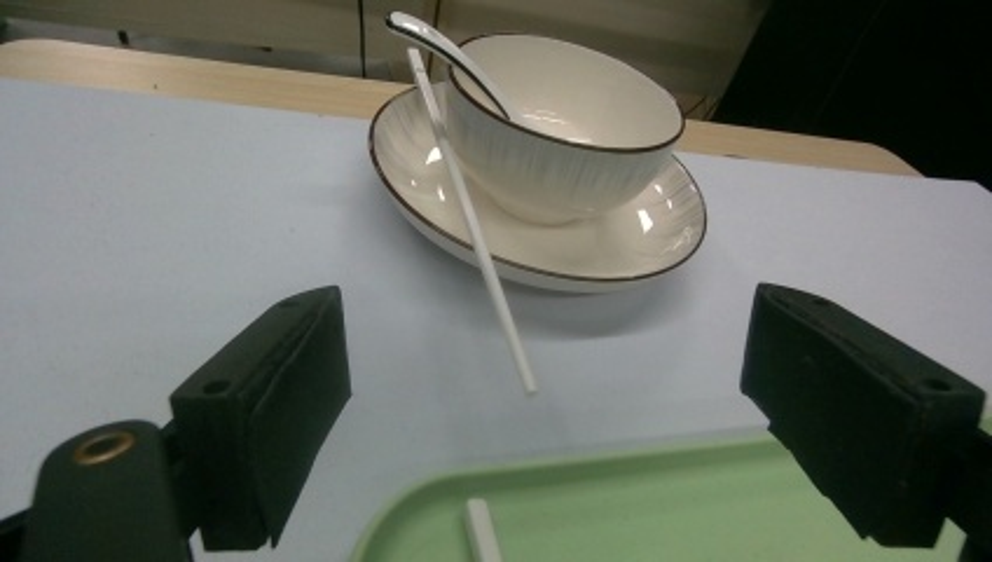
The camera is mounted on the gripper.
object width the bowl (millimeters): 100
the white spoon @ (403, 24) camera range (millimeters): 215
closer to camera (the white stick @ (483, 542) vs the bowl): white stick
